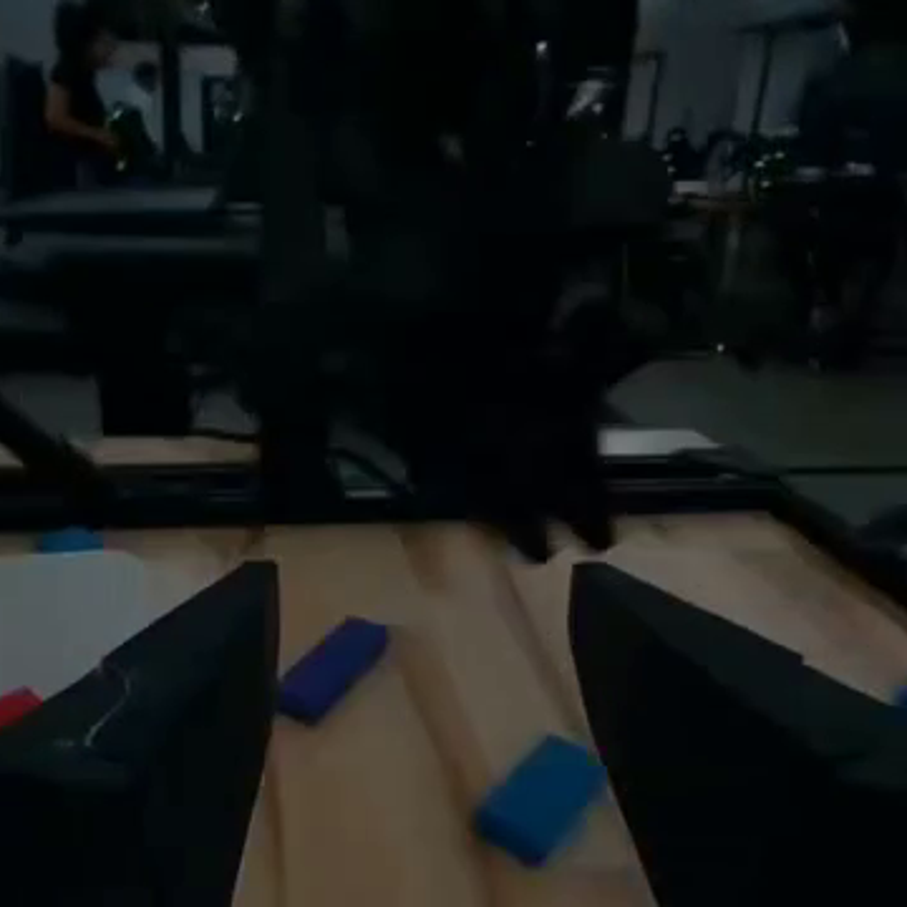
Q: Identify whether the end effector should move up or down in the wrist image to point at the purple bar at column 333, row 668.
A: Down
Q: Shift the hand to face the blue block at column 540, row 794: how much over and up or down?
A: 2.6 in to the right, 7.4 in down
Q: To get my fingers lined up with the purple bar at column 333, row 668, which way and how far do I move sideways?
A: 0.8 in to the left
Q: What advance is still needed to bring the fingertips level with the blue block at column 540, row 794?
A: 6.5 in
Q: How much farther forward along the gripper's axis is the purple bar at column 333, row 668 than the fingertips?
A: 9.8 in
